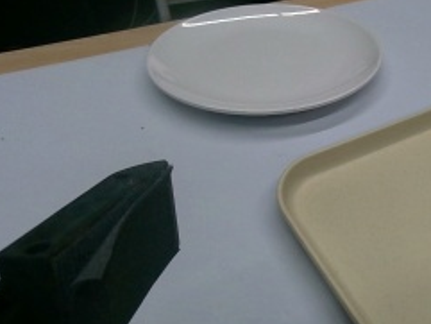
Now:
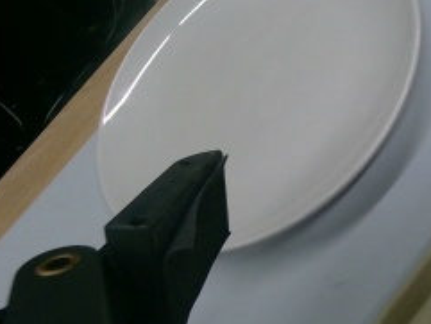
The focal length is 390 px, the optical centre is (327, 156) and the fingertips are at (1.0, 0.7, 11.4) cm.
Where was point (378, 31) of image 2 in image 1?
[352, 64]
